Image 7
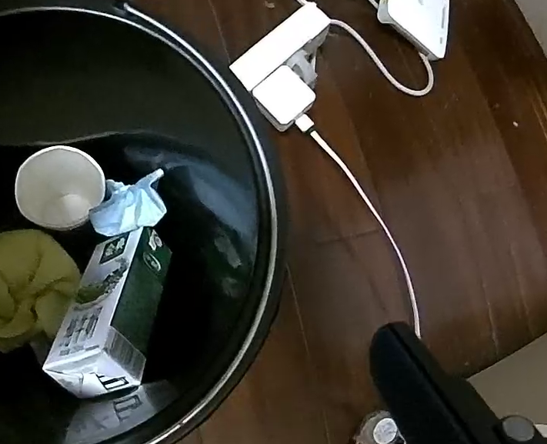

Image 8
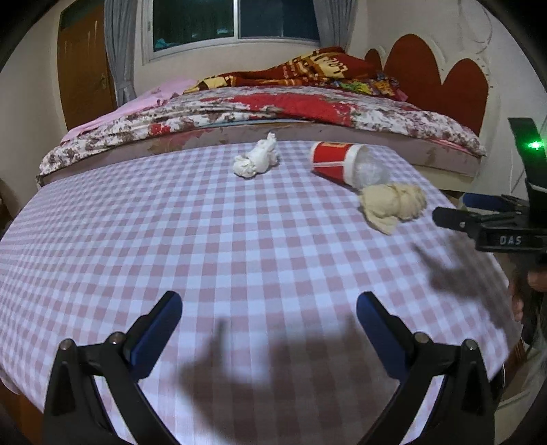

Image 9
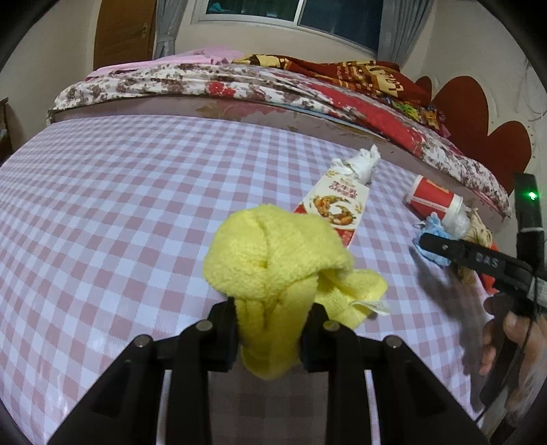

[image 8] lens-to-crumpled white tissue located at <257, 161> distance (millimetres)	312
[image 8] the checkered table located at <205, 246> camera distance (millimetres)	215
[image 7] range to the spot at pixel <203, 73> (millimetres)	216
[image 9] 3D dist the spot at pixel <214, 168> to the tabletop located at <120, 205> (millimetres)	113
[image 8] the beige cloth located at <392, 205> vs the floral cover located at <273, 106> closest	beige cloth
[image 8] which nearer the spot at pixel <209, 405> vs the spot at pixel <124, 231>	spot at pixel <209, 405>
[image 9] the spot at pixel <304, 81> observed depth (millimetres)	398
